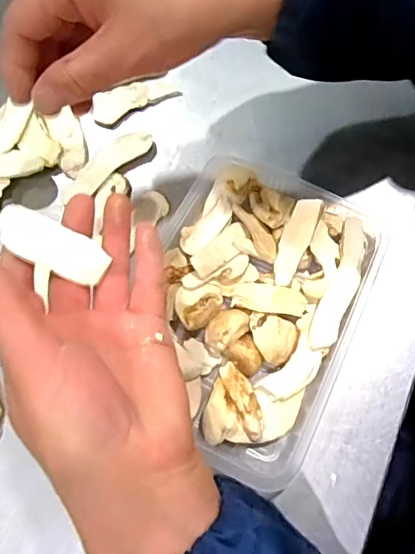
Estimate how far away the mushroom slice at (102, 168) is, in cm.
35.4
